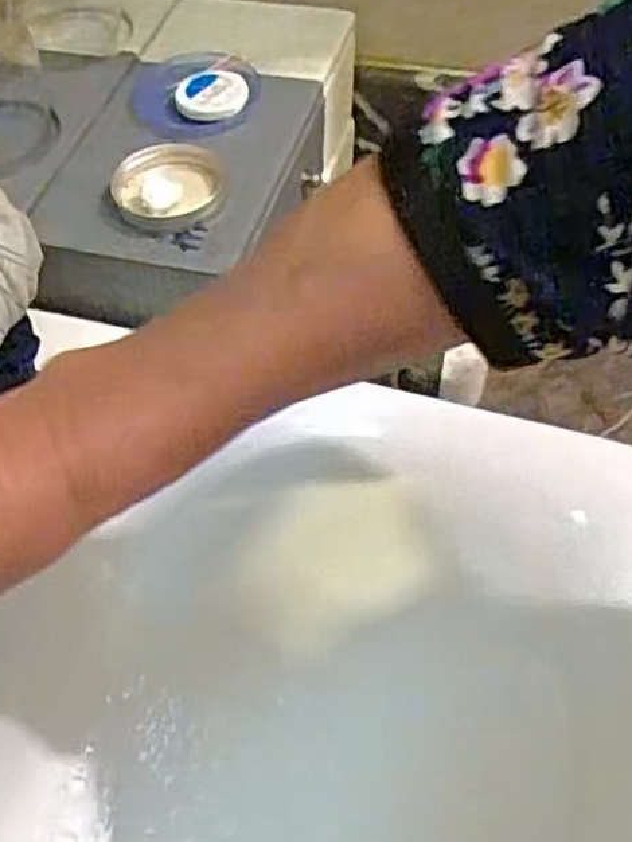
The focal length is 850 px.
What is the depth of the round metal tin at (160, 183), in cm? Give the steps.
Edges: (108, 188), (224, 187)
Actual size ≈ 6.1 cm
Size in pixels = √((224 - 108)² + (188 - 187)²) = 116 px
Distance from the camera = focal length × actual size / size in pixels = 850 × 6.1 / 116 = 44.7 cm
